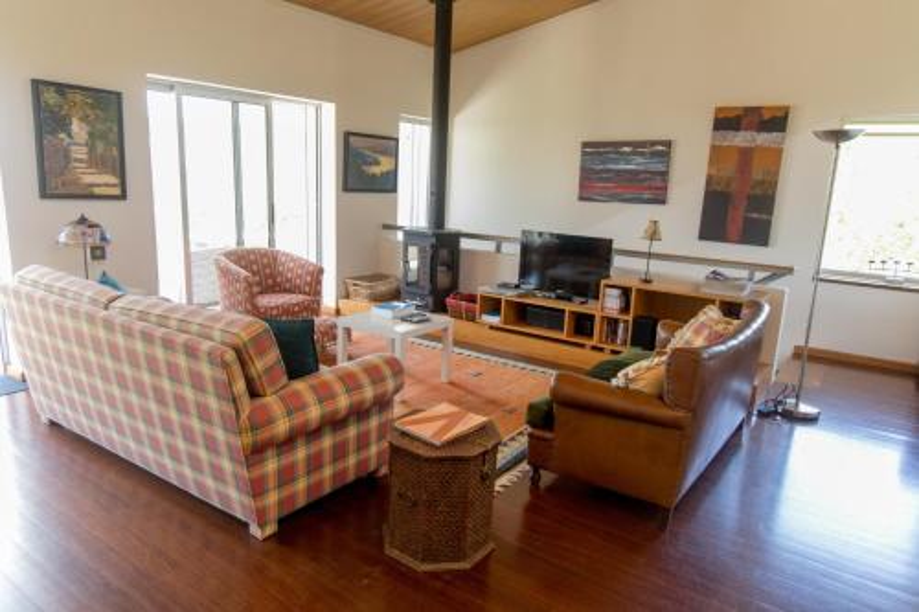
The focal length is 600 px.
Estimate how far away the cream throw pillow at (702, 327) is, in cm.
311.3
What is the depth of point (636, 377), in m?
2.789
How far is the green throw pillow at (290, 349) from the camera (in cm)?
262.5
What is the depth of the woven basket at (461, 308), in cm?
606.6
